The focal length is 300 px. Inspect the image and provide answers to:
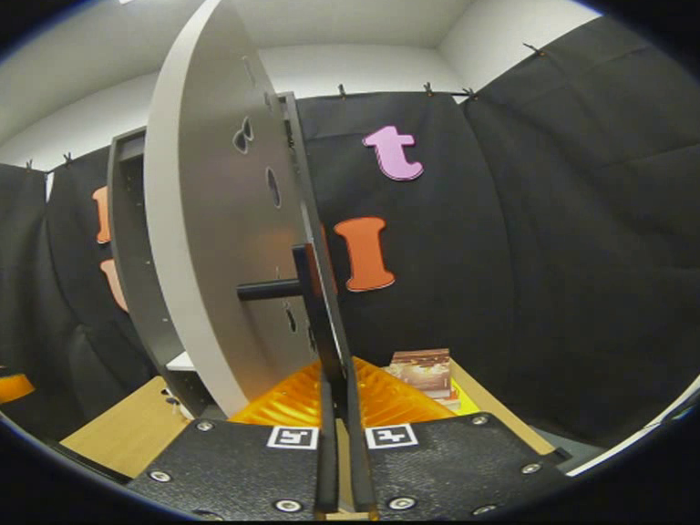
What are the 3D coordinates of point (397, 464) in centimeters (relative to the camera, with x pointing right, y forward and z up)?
(1.3, 5.5, -5.7)

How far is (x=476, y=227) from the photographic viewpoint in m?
1.066

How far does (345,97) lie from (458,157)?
1.778 feet

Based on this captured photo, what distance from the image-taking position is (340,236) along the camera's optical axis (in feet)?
3.412

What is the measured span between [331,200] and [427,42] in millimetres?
1772

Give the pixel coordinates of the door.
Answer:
(213, 215)

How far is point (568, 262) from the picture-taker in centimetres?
85.0

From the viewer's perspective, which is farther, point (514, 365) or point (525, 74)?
point (514, 365)

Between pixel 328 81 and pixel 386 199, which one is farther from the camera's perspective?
pixel 328 81

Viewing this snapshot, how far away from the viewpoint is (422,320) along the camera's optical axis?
107.5cm

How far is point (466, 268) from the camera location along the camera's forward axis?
107.1 centimetres

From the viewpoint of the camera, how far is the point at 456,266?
1.069 metres

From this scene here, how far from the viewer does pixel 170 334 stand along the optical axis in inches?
23.99

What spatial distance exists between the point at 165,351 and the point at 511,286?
1237mm

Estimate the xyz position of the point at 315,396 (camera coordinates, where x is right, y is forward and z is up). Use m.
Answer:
(-0.012, 0.102, -0.059)

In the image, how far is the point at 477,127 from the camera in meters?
1.069

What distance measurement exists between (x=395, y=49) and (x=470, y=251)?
1710 millimetres

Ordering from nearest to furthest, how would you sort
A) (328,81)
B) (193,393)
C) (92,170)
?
(193,393) < (92,170) < (328,81)
